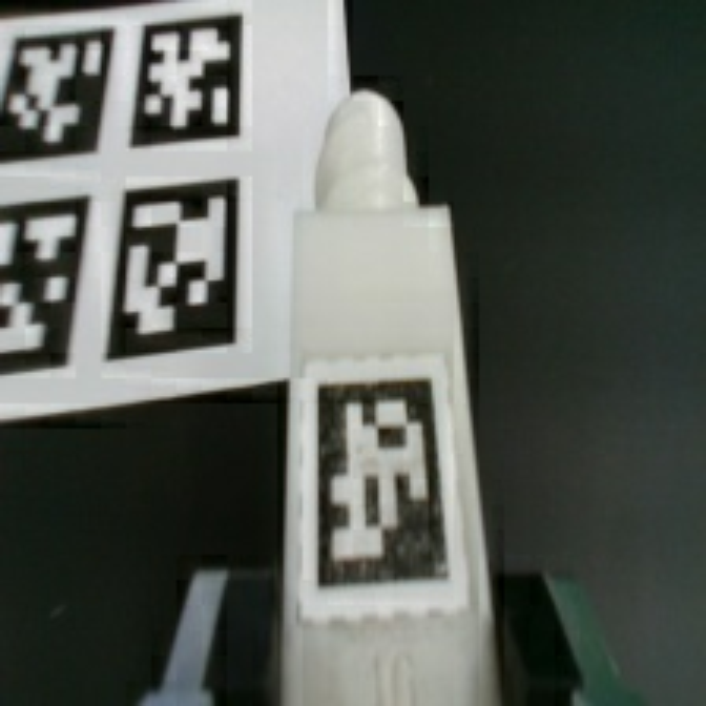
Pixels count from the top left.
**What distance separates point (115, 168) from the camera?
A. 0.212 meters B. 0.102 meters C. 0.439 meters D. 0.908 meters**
A

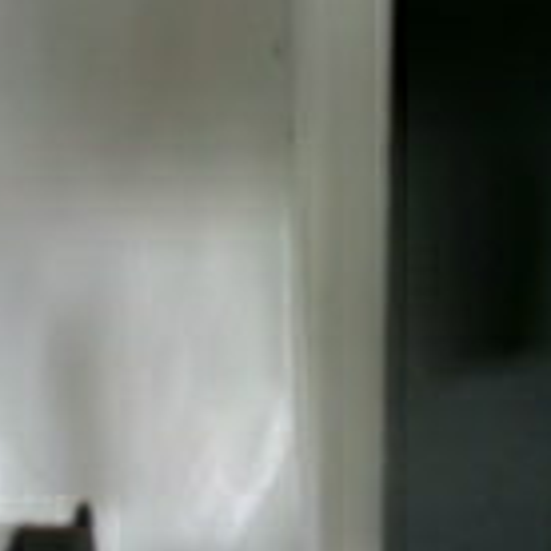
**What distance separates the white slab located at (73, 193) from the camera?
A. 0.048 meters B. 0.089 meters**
B

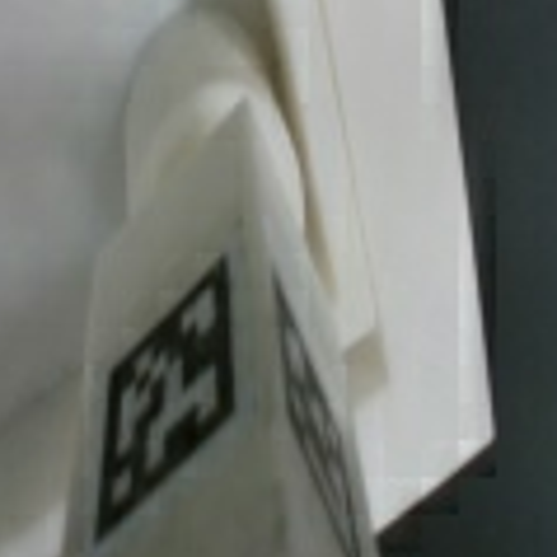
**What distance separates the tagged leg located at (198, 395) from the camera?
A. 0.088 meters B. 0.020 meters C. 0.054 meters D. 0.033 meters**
A

